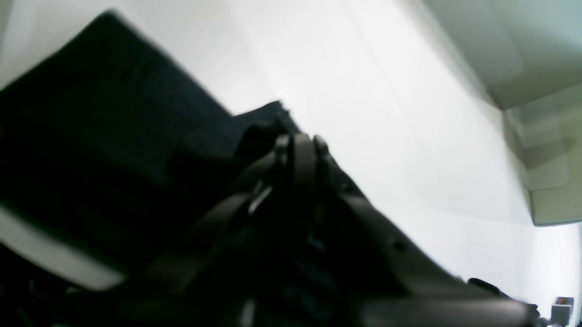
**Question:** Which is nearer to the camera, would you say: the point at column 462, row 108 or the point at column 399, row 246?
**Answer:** point at column 399, row 246

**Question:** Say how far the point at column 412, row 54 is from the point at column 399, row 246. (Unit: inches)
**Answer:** 20.9

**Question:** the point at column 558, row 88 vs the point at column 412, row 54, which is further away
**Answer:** point at column 558, row 88

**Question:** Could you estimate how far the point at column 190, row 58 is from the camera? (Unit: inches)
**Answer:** 8.9

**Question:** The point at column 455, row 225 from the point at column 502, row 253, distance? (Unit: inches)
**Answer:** 6.9

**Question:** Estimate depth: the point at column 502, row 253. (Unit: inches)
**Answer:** 19.2

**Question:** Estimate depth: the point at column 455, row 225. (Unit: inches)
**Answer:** 16.4

